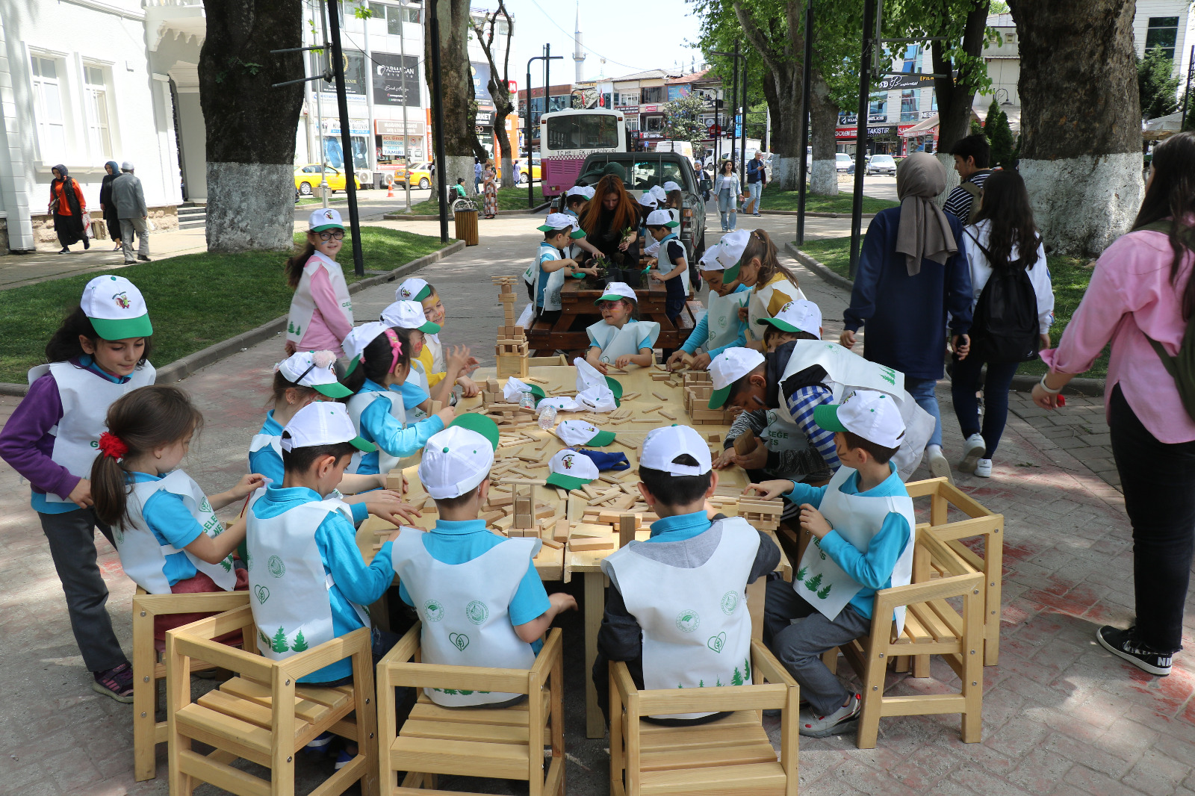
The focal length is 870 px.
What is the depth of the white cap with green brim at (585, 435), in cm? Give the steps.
Opposite edges: (555, 433), (615, 433)
Real size ~ 30.8 cm
Apparent size = 615 - 555 = 60 px
Depth = focal length * real size / apparent size = 870 * 30.8 / 60 = 446.6 cm
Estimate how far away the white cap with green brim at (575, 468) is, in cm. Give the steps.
Opposite edges: (549, 468), (598, 468)
Real size ~ 22.4 cm
Apparent size = 598 - 549 = 49 px
Depth = focal length * real size / apparent size = 870 * 22.4 / 49 = 397.7 cm
